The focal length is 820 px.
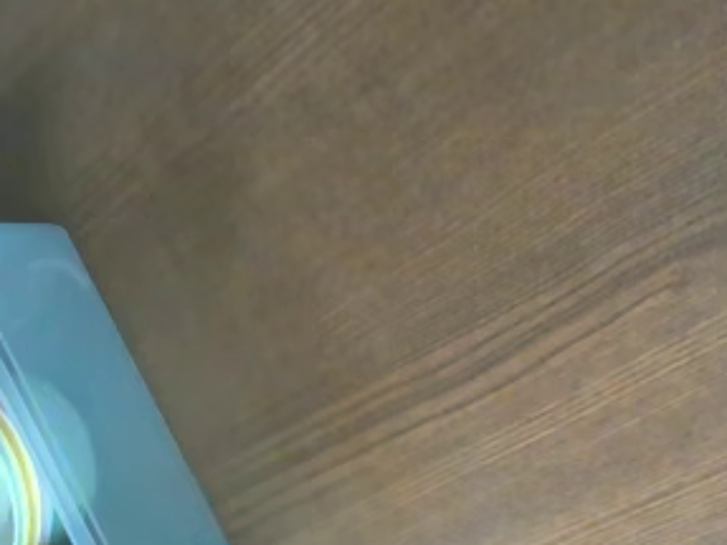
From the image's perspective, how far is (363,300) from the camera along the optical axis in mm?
386

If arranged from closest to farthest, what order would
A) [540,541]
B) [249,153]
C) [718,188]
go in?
[718,188], [540,541], [249,153]

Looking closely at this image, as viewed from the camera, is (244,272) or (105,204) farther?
(105,204)

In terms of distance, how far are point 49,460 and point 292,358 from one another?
11.8cm

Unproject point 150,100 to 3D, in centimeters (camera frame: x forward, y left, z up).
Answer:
(42.1, 10.8, 8.8)

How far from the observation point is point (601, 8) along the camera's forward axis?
1.081ft

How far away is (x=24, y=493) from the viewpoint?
0.389 meters

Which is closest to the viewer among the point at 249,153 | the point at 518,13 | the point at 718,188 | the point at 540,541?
the point at 718,188

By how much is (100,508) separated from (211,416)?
0.257 ft

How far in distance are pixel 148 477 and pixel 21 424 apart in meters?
0.076

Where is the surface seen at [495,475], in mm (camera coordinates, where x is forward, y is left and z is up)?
(370, -60, -91)

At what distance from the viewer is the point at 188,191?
1.371ft

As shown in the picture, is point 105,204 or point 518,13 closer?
point 518,13

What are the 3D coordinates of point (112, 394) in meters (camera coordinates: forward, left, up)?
(0.416, 0.125, -0.061)

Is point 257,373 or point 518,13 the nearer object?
point 518,13

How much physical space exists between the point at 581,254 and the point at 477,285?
0.047 meters

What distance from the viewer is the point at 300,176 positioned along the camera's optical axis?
0.392 m

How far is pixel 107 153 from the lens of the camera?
0.436 metres

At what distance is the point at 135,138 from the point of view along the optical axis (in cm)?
42.8

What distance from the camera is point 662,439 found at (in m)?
0.339

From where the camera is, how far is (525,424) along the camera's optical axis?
1.187 feet

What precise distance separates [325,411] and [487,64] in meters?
0.179

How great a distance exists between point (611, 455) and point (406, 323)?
0.349ft
